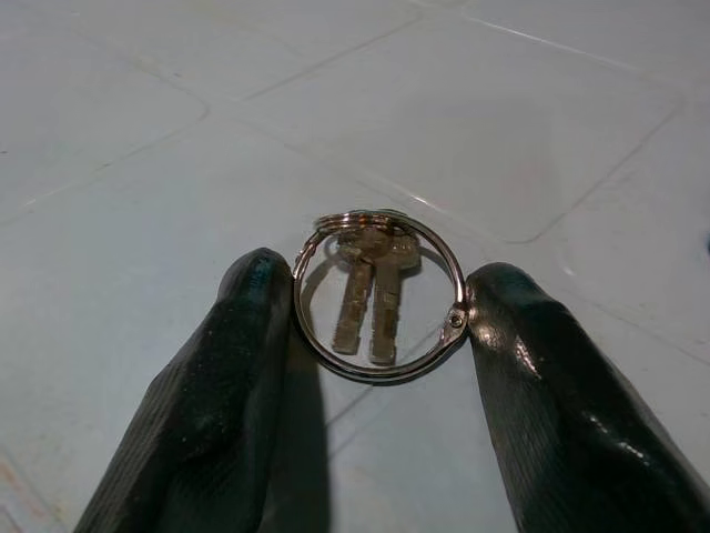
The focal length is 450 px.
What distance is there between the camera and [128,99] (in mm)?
168

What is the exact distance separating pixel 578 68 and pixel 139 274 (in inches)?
7.13

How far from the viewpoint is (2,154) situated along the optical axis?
0.145 m

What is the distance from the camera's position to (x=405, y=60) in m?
0.185

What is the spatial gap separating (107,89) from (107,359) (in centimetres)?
12.1

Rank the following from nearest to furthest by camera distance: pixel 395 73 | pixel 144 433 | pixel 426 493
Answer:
pixel 144 433 → pixel 426 493 → pixel 395 73

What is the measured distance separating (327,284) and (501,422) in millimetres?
55

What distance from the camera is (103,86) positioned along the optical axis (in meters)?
0.174

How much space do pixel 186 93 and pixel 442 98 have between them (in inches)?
3.83

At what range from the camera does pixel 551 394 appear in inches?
2.52

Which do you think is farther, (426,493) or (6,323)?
(6,323)

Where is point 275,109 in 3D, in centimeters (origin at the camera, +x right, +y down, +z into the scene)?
(-2.9, -5.6, 16.4)

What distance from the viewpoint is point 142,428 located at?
61 millimetres

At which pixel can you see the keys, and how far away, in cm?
(385,305), 10.7 cm

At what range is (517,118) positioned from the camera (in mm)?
161

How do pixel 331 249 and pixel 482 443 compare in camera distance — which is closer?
pixel 482 443

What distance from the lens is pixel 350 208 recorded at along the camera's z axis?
132 millimetres

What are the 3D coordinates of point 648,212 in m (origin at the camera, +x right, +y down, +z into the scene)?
(0.088, -0.015, 0.133)
